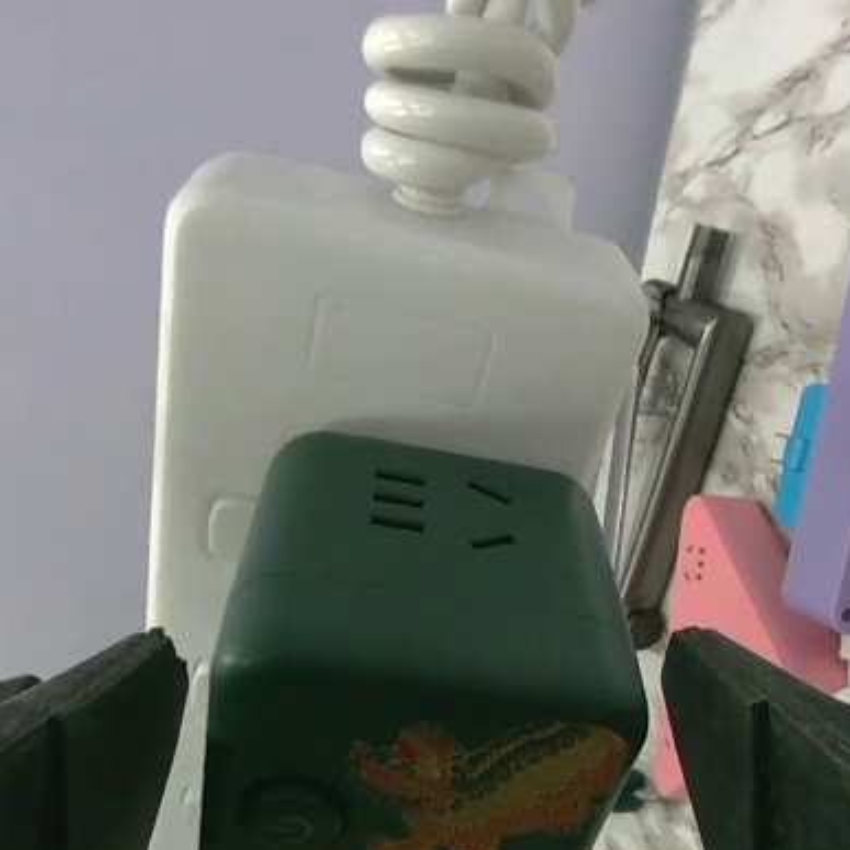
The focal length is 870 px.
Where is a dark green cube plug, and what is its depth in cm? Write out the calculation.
Location: (427, 734)
Endpoints: (213, 664), (647, 714)
Span in the image = √((647 − 213)² + (714 − 664)²) = 437 px
Real span ≈ 5.4 cm
Depth = focal length × real span / span in the image = 870 × 5.4 / 437 = 10.8 cm
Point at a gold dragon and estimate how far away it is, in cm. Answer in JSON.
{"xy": [539, 780], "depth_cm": 11.1}
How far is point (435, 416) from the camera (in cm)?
14.4
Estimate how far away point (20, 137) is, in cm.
49.5
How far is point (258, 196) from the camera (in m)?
0.130
